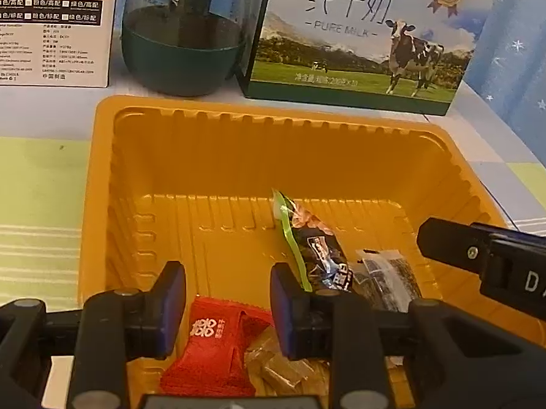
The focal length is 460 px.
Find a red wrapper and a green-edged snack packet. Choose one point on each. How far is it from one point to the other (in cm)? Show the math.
Red wrapper: pixel (210, 368), depth ≈ 21.1 cm
Green-edged snack packet: pixel (322, 264), depth ≈ 27.4 cm
Gap in the image plane ≈ 7.8 cm
Depth gap = 27.4 − 21.1 = 6.3 cm
Straight-line distance = √(gap in the image plane² + depth gap²) = √(7.8² + 6.3²) = 10.0 cm
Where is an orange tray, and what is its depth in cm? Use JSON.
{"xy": [182, 180], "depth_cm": 32.5}
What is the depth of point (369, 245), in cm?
33.0
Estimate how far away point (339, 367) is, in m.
0.07
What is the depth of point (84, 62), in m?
0.42
